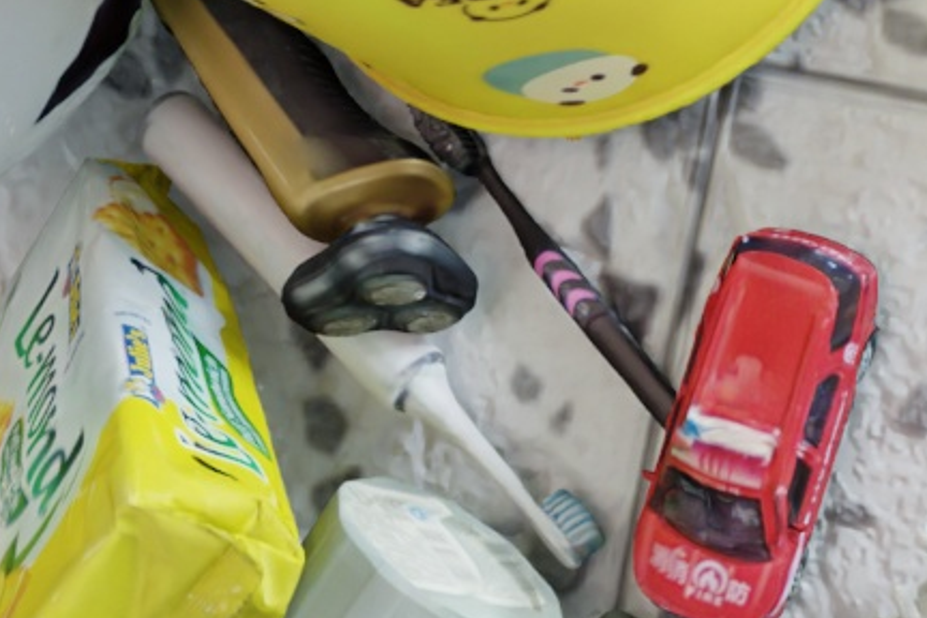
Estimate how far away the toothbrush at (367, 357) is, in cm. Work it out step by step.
Opposite edges: (153, 110), (586, 561)
Real size parallel to the image plane ≈ 20.6 cm
Apparent size = √((586 - 153)² + (561 - 110)²) = 625 px
Focal length ≈ 1970 px
Depth = focal length × real size / apparent size = 1970 × 20.6 / 625 = 64.9 cm
